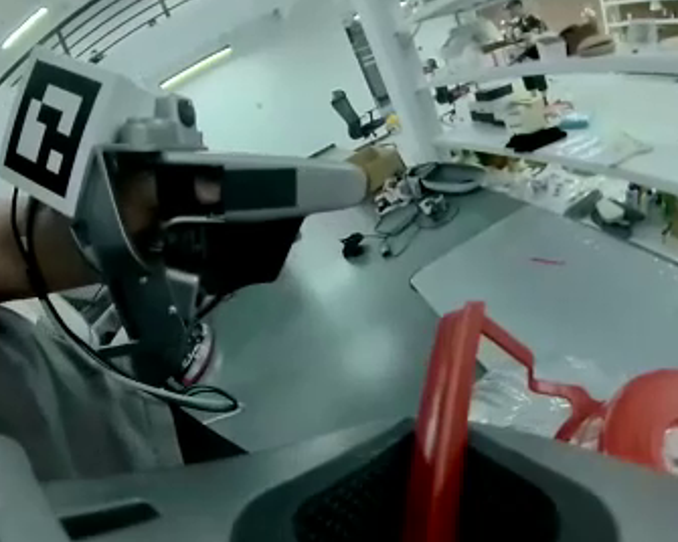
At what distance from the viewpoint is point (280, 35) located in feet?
15.60

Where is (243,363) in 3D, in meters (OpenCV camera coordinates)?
(-0.540, 0.500, 1.710)

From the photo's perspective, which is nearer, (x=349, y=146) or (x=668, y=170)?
(x=668, y=170)

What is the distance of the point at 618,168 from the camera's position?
0.81 m

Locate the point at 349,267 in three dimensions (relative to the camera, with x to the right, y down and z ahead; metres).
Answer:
(0.059, -0.019, 1.874)

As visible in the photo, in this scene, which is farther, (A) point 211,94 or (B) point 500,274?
(A) point 211,94

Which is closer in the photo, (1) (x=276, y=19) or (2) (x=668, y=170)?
(2) (x=668, y=170)

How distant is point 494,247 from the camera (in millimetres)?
1038

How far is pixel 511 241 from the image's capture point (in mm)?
1015

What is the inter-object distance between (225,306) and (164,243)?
2.37m

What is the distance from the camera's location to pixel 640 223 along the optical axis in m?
1.00

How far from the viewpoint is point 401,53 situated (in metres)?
1.86

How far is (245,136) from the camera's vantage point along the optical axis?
17.998ft

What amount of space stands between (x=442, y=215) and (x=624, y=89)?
13.076 ft

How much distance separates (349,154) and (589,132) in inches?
166.50

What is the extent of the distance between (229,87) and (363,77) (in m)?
2.40

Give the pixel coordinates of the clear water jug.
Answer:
(519, 407)

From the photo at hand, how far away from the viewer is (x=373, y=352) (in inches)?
49.17
